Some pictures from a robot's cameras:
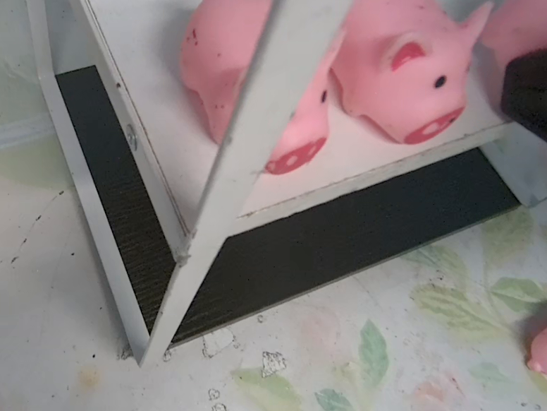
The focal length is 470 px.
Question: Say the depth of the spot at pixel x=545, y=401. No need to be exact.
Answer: Approx. 342 mm

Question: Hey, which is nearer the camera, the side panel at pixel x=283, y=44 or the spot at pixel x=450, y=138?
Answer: The side panel at pixel x=283, y=44

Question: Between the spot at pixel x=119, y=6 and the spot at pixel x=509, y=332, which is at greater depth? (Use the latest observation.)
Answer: The spot at pixel x=509, y=332

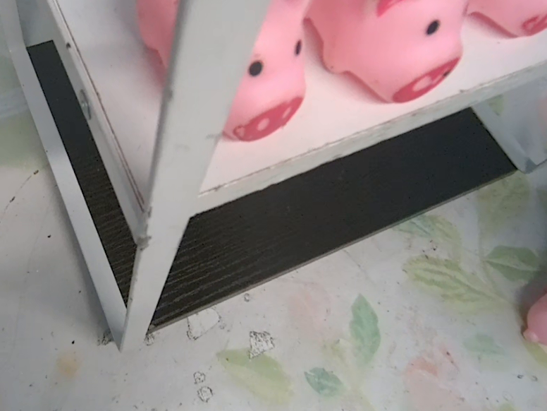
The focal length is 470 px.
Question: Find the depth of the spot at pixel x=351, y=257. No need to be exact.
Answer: Approx. 318 mm

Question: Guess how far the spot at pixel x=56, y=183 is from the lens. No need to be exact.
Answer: Approx. 269 mm

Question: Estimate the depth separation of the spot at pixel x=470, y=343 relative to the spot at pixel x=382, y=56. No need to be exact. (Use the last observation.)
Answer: Approx. 202 mm

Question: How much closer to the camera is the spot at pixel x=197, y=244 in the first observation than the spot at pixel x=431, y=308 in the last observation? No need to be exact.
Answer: 206 mm

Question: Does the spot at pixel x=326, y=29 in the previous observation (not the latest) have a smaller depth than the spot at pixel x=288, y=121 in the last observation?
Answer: Yes

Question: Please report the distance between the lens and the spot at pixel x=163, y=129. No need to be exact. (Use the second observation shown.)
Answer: Approx. 68 mm

